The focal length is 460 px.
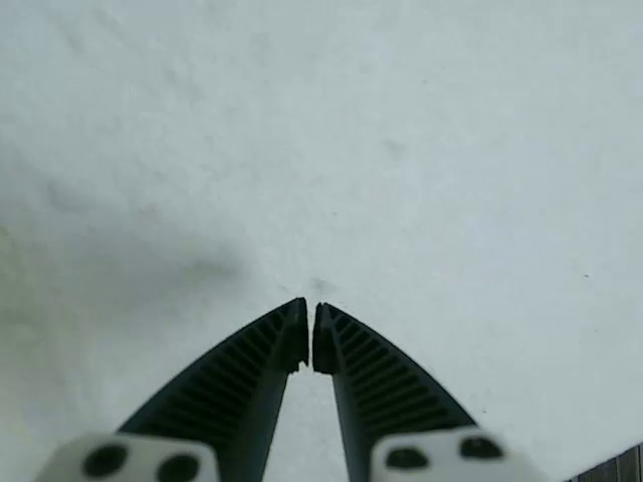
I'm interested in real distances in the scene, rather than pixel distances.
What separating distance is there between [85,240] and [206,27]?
78 millimetres

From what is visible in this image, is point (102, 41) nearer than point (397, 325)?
Yes

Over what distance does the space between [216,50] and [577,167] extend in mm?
157

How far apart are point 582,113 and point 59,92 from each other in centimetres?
19.7

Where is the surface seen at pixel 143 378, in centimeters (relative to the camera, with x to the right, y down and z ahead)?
(-6.2, 5.2, 16.6)

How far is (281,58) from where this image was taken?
5.94 inches

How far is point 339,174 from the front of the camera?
0.168 meters

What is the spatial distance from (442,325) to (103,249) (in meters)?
0.140

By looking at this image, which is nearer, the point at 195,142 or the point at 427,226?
the point at 195,142

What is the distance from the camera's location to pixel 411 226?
184 millimetres

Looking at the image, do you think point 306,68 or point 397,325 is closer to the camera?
point 306,68

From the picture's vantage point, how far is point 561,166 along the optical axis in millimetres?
197

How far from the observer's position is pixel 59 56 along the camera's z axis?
13.4cm

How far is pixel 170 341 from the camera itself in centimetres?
16.6

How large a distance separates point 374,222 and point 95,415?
123mm

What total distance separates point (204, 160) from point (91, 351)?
0.252 feet

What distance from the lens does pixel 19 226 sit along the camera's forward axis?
0.465 ft

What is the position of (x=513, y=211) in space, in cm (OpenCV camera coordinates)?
(8.5, -1.0, 19.6)

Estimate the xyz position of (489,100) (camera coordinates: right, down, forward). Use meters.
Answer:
(0.068, -0.052, 0.179)

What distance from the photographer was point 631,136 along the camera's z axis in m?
0.203

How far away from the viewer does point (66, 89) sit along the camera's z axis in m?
0.136
